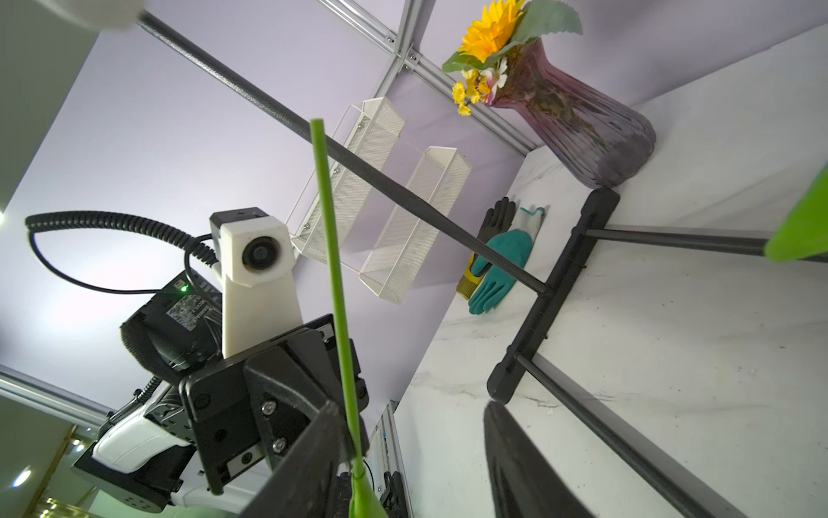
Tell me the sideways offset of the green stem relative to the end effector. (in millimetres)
34 millimeters left
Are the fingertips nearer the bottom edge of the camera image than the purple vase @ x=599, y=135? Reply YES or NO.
YES
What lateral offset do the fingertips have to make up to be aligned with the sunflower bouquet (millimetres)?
107 millimeters right
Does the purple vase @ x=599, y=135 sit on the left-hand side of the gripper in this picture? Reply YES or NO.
NO
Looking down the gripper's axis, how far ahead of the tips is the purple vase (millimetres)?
343 millimeters
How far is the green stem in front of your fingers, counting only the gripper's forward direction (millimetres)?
49 millimeters
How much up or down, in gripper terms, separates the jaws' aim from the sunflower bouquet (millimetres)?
152 millimeters up
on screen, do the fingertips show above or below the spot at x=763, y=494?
above
